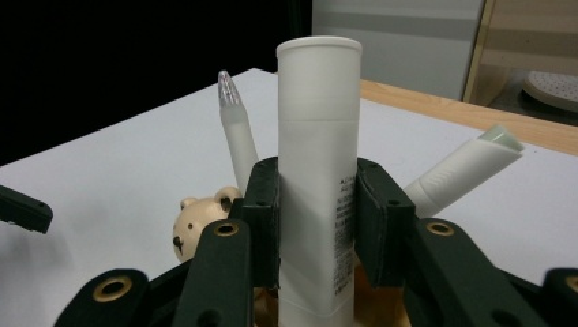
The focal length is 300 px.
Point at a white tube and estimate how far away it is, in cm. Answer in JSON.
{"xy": [319, 59], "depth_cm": 7.3}
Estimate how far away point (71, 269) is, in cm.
21.4
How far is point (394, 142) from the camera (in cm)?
29.4
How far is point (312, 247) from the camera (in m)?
0.078
